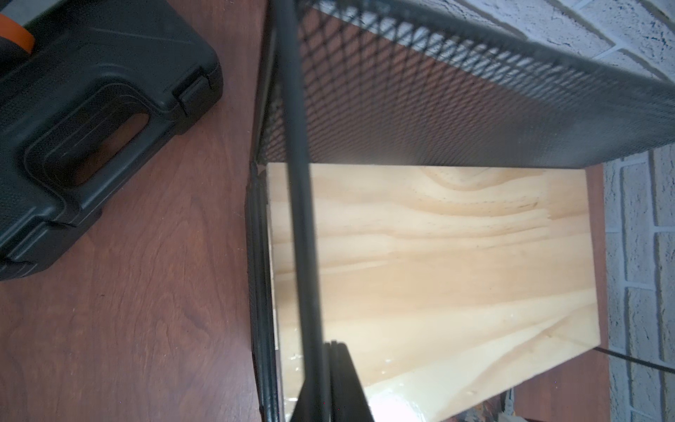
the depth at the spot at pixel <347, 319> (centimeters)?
14.0 cm

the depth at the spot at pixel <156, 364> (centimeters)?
24.0 cm

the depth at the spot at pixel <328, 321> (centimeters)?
13.9 cm

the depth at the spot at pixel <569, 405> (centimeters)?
47.4 cm

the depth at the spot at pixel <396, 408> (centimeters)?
14.6 cm

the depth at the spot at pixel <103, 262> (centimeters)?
22.8 cm

